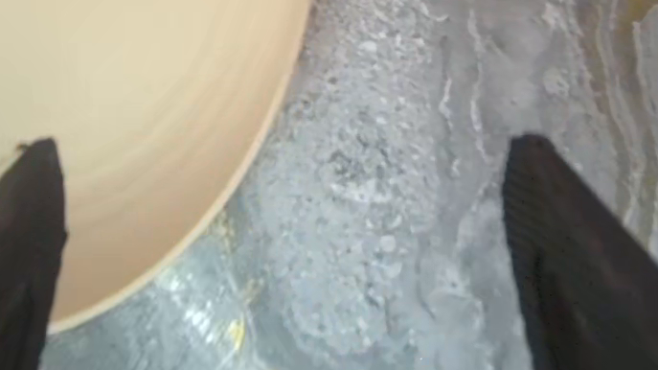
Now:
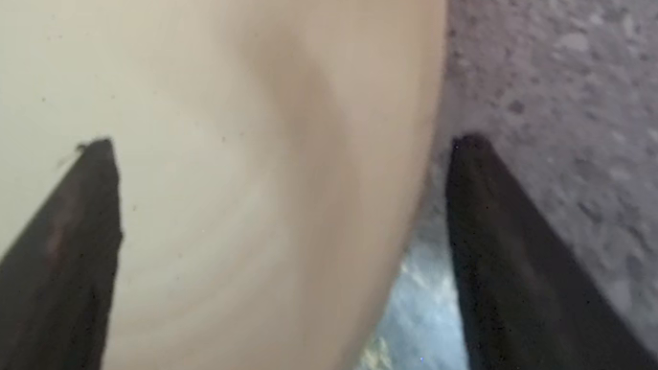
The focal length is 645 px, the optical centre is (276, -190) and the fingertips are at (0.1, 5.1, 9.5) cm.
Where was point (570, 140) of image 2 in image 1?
[358, 100]
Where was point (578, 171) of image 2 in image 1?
[360, 118]
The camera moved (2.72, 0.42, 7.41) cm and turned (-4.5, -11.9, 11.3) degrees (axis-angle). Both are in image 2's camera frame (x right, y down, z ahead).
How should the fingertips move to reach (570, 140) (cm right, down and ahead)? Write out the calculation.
In image 1: (358, 100)
Lens distortion: small, but non-square pixels can throw off triangulation
Depth ≈ 9.8 cm
Right of the camera ≈ 4.5 cm
Down from the camera ≈ 4.7 cm
Offset = (right, down, depth) - fingertips = (4.5, 4.7, 9.8) - (0.1, 5.1, 9.5) = (4.4, -0.4, 0.3) cm
Is that point where the fingertips would close? maybe
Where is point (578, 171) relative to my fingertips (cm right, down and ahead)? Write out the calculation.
In image 1: (360, 118)
Lens distortion: small, but non-square pixels can throw off triangulation
Depth ≈ 9.8 cm
Right of the camera ≈ 4.6 cm
Down from the camera ≈ 5.1 cm
Offset = (right, down, depth) - fingertips = (4.6, 5.1, 9.8) - (0.1, 5.1, 9.5) = (4.5, 0.0, 0.3) cm
Is that point where the fingertips would close? maybe
